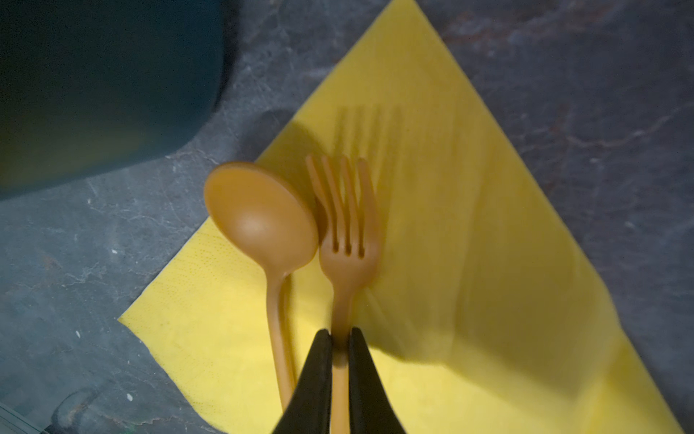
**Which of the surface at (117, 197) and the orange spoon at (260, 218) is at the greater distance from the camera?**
The surface at (117, 197)

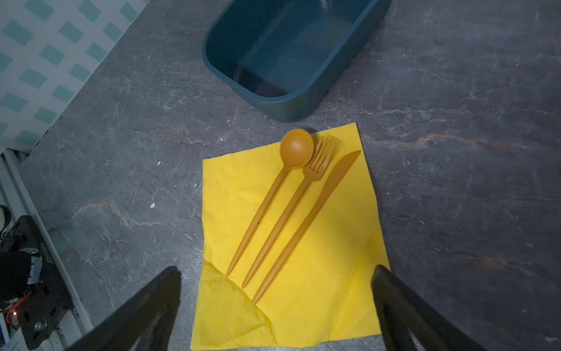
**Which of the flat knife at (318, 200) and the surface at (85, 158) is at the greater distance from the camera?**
The surface at (85, 158)

